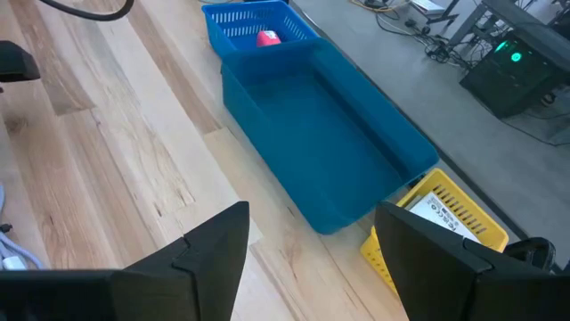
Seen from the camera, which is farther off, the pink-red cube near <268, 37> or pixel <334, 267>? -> The pink-red cube near <268, 37>.
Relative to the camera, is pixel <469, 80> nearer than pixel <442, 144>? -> No.
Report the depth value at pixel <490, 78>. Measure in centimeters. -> 229 cm.
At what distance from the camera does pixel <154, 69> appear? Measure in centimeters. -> 40 cm.
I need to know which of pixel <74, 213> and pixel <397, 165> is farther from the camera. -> Pixel <397, 165>.
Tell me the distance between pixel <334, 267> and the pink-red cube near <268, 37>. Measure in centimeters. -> 35 cm.
